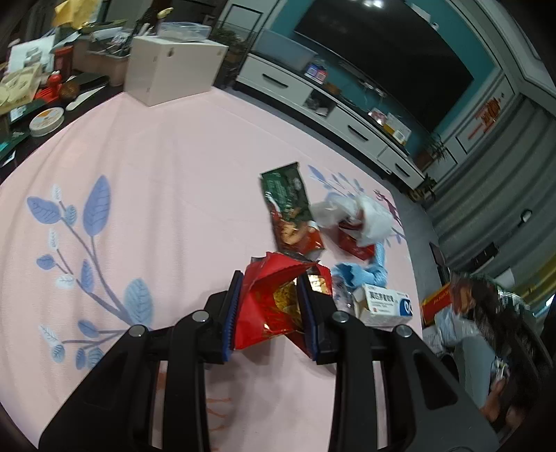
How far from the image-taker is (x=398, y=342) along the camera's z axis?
0.056 meters

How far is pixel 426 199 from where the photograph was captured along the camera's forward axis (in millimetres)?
2143

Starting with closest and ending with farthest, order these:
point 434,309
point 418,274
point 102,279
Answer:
point 102,279 < point 434,309 < point 418,274

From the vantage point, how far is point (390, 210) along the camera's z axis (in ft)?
1.530

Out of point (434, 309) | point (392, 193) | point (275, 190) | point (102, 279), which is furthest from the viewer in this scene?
point (392, 193)

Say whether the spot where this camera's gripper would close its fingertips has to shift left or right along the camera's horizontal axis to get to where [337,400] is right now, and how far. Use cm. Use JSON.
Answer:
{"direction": "right", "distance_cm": 2.0}

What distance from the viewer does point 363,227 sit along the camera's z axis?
0.780 feet

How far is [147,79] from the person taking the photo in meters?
0.247

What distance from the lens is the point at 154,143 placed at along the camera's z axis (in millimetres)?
239

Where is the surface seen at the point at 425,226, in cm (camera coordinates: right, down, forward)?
(168.5, 2.5, 187.2)

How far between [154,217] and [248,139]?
0.223m

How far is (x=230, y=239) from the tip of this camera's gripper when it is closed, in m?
0.095

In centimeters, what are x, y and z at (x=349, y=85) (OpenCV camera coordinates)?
(72.8, -126.6, 155.9)

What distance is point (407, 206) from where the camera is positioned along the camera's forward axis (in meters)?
1.861

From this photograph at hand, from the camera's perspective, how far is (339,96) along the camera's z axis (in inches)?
60.46

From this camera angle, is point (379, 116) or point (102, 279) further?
point (379, 116)

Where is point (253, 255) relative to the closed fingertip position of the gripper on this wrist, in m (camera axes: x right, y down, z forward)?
(-0.017, -0.003, 0.084)

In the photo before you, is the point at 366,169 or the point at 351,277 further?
the point at 366,169

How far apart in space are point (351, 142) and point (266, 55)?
1.057m

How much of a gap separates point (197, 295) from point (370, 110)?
2.158 m

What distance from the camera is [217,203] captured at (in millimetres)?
232

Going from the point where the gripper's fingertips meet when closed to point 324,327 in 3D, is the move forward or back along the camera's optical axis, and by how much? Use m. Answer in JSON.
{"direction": "back", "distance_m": 0.057}

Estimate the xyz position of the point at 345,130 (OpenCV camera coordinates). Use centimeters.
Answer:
(65.0, -80.6, 164.8)

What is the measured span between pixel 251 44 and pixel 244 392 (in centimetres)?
204.7

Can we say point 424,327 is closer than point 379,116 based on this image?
Yes

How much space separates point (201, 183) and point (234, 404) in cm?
22.9

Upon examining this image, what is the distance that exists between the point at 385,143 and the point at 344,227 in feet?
5.997
